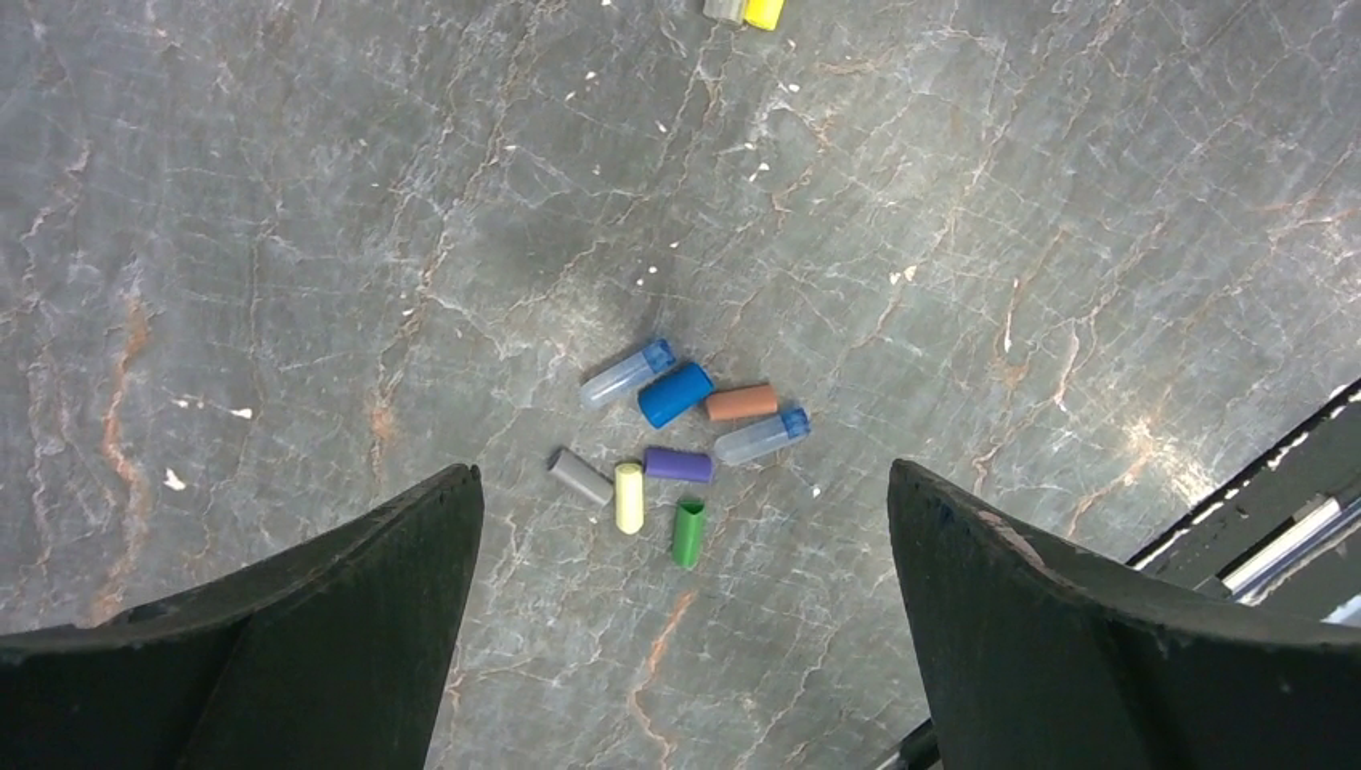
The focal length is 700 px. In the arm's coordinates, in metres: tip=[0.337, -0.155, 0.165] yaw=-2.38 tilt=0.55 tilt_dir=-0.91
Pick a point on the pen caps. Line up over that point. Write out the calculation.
Pen caps: pixel (679, 466)
Going straight down, the gripper lands at: (661, 312)
Gap right in the picture: about 0.007 m
Gap up in the picture: about -0.070 m
Picture right, in the arm's axes = (cos(yaw), sin(yaw)) = (cos(-2.38), sin(-2.38)) = (-0.724, -0.690)
Picture up, in the arm's axes = (-sin(yaw), cos(yaw)) = (0.690, -0.724)
Move = gap right * picture right + gap up * picture up = 0.007 * (-0.724, -0.690) + (-0.070) * (0.690, -0.724) = (-0.053, 0.046) m
Goal = tip + move = (0.337, -0.155) + (-0.053, 0.046) = (0.284, -0.109) m
Distance to move = sqrt((-0.053)^2 + 0.046^2) = 0.070 m
Lined up before moving (within 0.02 m)? 0.070 >= 0.02, so no
